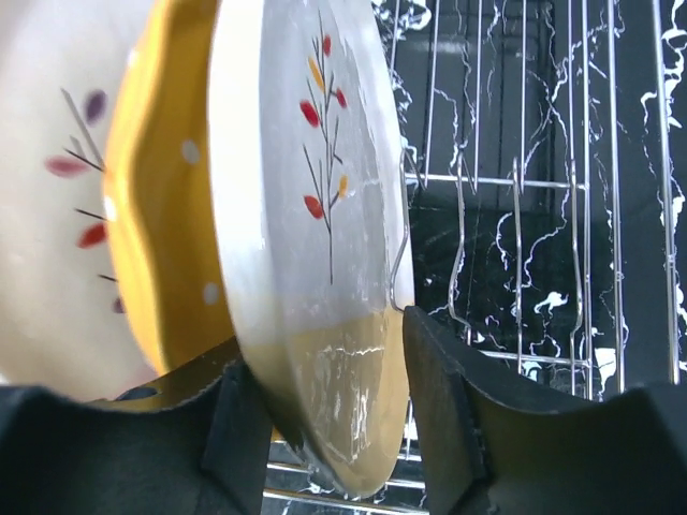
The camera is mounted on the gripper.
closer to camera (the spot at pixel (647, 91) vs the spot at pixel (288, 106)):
The spot at pixel (288, 106).
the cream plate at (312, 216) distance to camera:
10.9 centimeters.
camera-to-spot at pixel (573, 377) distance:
26.1 centimeters.
